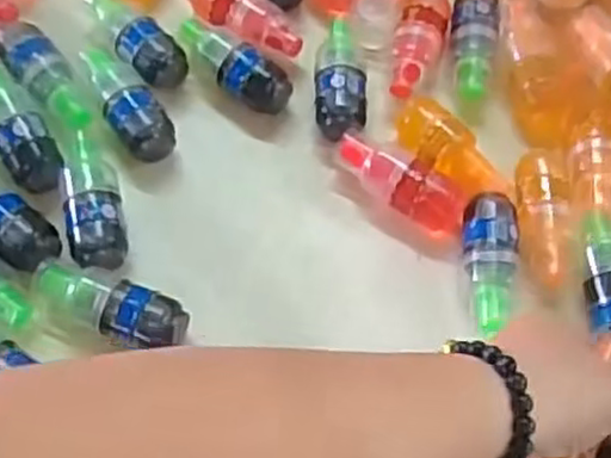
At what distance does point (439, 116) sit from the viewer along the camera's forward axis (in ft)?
1.53

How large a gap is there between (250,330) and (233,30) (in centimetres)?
18.8

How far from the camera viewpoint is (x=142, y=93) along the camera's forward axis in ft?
1.55

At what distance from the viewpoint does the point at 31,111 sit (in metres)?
0.46

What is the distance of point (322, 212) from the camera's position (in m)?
0.47

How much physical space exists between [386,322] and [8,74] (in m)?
0.25

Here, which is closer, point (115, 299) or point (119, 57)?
point (115, 299)

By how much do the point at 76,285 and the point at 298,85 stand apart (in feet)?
0.60

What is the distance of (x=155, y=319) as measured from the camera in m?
0.41

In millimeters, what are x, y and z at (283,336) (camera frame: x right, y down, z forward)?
(-11, 56, 424)

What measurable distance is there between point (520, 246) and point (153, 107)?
0.22 meters

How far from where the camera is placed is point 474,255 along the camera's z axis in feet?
1.42

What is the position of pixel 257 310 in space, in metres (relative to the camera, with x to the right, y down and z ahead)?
(-0.025, 0.043, 0.432)

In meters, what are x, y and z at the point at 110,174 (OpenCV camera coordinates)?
(-0.107, -0.030, 0.460)

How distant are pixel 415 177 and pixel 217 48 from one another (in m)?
0.14

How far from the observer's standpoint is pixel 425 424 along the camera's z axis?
11.33 inches

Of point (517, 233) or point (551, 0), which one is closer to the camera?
point (517, 233)

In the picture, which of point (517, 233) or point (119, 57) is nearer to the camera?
point (517, 233)

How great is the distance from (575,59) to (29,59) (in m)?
0.31

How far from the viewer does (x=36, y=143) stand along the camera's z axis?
0.45m

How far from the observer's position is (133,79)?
1.573ft
